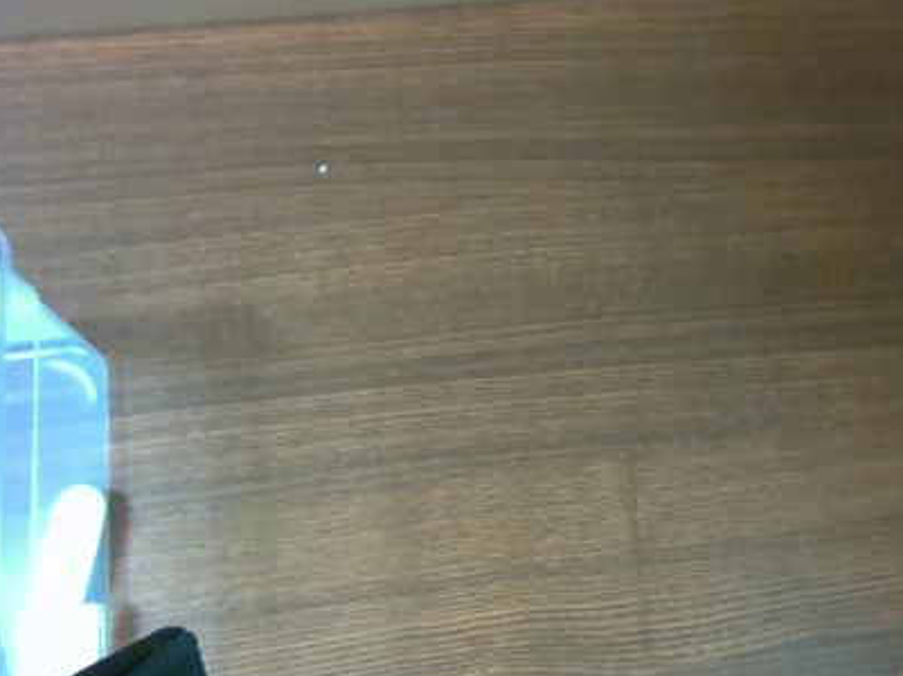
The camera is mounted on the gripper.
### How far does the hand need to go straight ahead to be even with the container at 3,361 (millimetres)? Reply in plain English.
For the fingertips to be even with the container at 3,361, the arm must advance 161 millimetres.

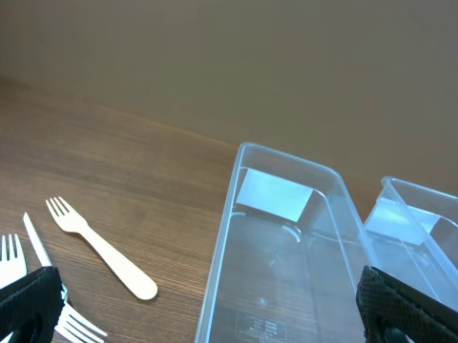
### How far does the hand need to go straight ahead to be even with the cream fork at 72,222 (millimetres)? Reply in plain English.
For the fingertips to be even with the cream fork at 72,222, the arm must advance 201 millimetres.

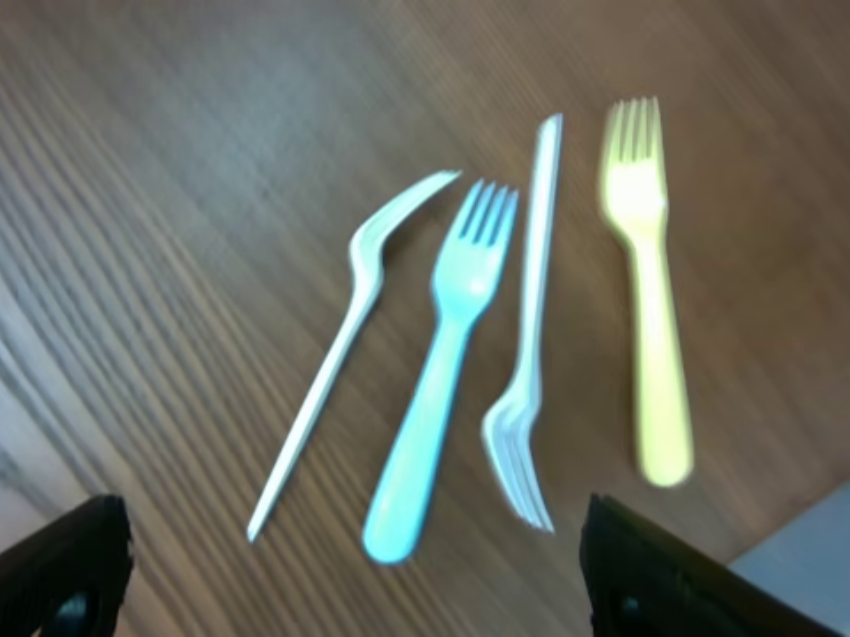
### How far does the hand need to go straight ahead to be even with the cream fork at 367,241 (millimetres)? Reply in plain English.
For the fingertips to be even with the cream fork at 367,241, the arm must advance 157 millimetres.

